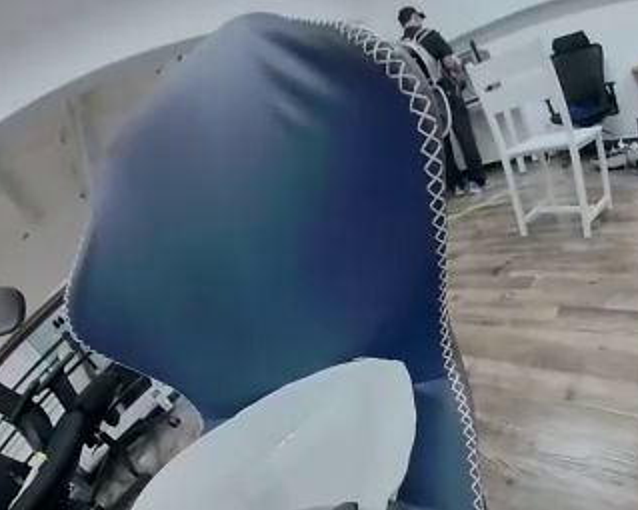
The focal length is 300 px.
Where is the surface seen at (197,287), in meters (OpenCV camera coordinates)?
(-0.119, 0.027, 0.296)

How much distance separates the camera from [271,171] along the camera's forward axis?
0.247 metres

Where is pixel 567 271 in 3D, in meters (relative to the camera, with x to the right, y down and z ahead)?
(0.892, -0.001, 0.902)

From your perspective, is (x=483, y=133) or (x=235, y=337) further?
(x=483, y=133)

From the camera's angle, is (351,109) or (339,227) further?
(339,227)

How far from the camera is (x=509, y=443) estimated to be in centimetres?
46.6

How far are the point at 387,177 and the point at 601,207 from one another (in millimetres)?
1546

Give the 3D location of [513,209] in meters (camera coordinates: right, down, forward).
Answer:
(1.191, -0.359, 1.733)

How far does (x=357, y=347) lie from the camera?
25.2 cm

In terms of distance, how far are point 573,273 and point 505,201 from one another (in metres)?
1.223

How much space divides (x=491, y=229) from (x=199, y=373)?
171.5cm

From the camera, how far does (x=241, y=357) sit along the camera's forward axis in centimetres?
30.3

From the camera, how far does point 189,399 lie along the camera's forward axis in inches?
14.37

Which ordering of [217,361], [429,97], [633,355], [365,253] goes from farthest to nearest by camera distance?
[633,355], [217,361], [365,253], [429,97]

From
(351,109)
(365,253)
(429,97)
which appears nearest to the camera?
(429,97)

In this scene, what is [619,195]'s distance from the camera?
1.245m

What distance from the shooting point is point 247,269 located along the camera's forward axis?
27.1 centimetres

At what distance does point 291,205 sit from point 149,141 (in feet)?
0.611

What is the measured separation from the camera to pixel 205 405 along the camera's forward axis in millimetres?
356

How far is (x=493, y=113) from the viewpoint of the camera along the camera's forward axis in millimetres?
1189

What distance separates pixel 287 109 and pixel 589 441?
0.714m

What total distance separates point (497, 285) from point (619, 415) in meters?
0.714

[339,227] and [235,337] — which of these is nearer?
[339,227]
